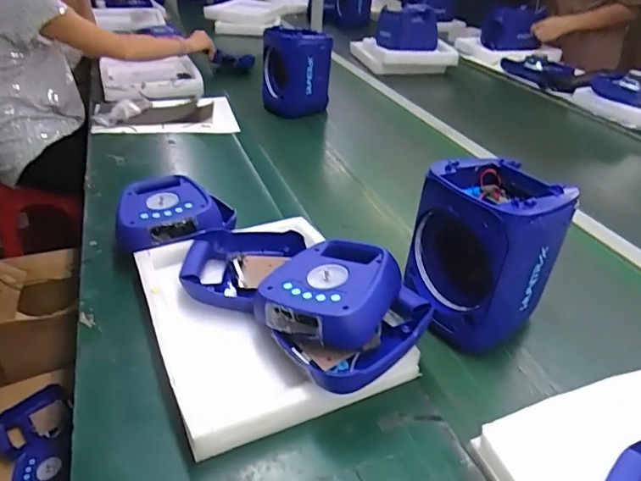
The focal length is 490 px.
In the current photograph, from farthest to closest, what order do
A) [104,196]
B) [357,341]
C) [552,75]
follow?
[552,75]
[104,196]
[357,341]

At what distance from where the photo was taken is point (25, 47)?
128.7 centimetres

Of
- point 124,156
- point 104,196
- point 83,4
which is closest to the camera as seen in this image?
point 104,196

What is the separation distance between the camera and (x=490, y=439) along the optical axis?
1.710 feet

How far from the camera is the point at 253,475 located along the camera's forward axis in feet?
1.66

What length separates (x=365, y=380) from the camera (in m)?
0.54

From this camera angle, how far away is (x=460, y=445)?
54.7 centimetres

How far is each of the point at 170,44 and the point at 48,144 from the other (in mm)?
473

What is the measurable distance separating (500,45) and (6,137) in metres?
2.05

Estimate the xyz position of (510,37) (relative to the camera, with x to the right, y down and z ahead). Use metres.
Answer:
(0.874, -0.936, 2.263)

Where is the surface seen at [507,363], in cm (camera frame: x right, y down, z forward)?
(25.8, 17.0, 67.8)

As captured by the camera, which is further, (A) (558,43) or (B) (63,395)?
(A) (558,43)

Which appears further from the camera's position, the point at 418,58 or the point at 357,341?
the point at 418,58

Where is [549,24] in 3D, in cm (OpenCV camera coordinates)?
(102.4, -96.4, 219.3)

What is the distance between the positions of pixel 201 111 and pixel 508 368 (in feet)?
3.32

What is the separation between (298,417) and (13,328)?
110.6 cm

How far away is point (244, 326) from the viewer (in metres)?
0.65

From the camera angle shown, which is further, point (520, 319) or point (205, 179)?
point (205, 179)

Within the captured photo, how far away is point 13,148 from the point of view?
1.44 metres

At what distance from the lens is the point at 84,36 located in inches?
53.08

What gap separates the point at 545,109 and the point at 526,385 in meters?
1.36

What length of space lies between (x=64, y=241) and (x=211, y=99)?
2.889ft

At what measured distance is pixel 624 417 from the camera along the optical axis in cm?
57.3
